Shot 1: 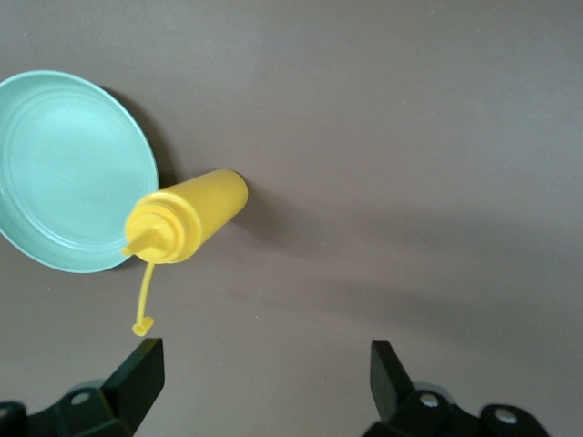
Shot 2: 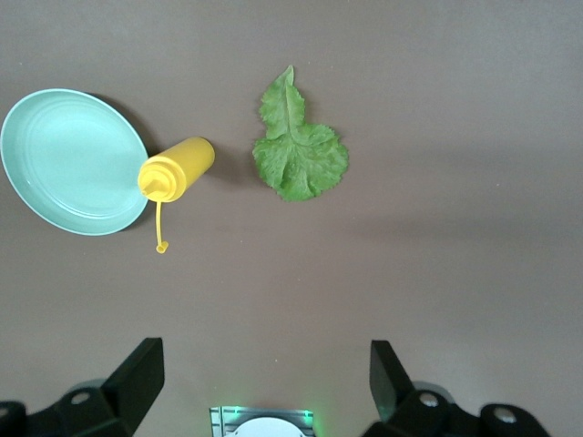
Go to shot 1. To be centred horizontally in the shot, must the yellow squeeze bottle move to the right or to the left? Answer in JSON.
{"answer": "right"}
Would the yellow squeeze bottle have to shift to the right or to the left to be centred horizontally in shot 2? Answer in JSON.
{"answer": "right"}
